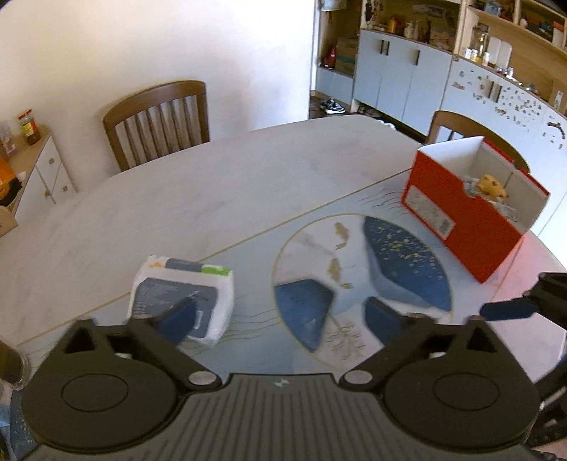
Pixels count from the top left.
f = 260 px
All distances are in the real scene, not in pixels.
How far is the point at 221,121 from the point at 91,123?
0.593 metres
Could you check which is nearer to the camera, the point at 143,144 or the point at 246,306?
the point at 246,306
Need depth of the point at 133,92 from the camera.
0.817 metres
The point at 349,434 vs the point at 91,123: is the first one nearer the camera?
yes
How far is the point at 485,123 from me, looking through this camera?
1.366 metres
